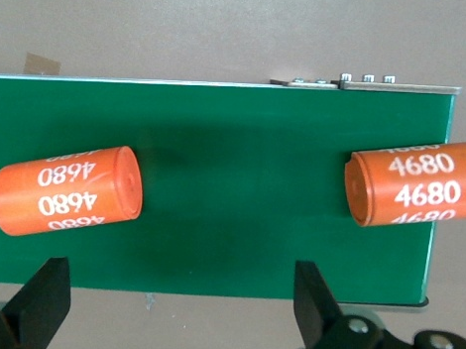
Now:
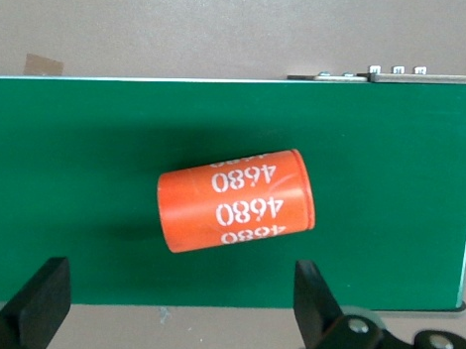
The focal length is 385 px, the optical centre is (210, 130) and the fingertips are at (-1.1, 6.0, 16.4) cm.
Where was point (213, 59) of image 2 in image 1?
[200, 63]
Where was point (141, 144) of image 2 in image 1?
[129, 141]
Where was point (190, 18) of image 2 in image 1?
[179, 23]
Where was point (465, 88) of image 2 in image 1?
[430, 97]
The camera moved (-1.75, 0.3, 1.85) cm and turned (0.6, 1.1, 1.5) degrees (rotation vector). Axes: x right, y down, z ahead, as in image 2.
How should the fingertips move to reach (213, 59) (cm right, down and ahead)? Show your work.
Match in image 1: (200, 63)
Lens distortion: small
With the camera's turn undone = (200, 63) rotated by (-0.6, -1.1, -1.5) degrees = (191, 67)
Shift in x = 191 - 213 = -22 px
Pixels from centre = 191 - 210 = -19 px
Depth = (focal length × move right - pixels from centre × move ahead) / shift = (385 × (-1.75) - (-19) × 1.85) / (-22) = (-673.75 - (-35.15)) / (-22) = -638.6 / (-22) = 29.0 cm
Right of the camera = (x - centre x) × depth / focal length = (213 - 210) × 29.0 / 385 = 0.2 cm
Down from the camera = (y - centre y) × depth / focal length = (59 - 130) × 29.0 / 385 = -5.3 cm
From the fingertips = (right, down, depth) - fingertips = (0.2, -5.3, 29.0) - (-1.1, 6.0, 16.4) = (1.3, -11.3, 12.6) cm
Would closing now pinch that exact spot? no
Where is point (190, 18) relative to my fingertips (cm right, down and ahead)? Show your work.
Match in image 1: (179, 23)
Lens distortion: small
With the camera's turn undone = (179, 23) rotated by (-0.6, -1.1, -1.5) degrees = (169, 28)
Shift in x = 169 - 190 = -21 px
Pixels from centre = 169 - 210 = -41 px
Depth = (focal length × move right - pixels from centre × move ahead) / shift = (385 × (-1.75) - (-41) × 1.85) / (-21) = (-673.75 - (-75.85)) / (-21) = -597.9 / (-21) = 28.5 cm
Right of the camera = (x - centre x) × depth / focal length = (190 - 210) × 28.5 / 385 = -1.5 cm
Down from the camera = (y - centre y) × depth / focal length = (18 - 130) × 28.5 / 385 = -8.3 cm
From the fingertips = (right, down, depth) - fingertips = (-1.5, -8.3, 28.5) - (-1.1, 6.0, 16.4) = (-0.4, -14.3, 12.1) cm
Would closing now pinch that exact spot? no
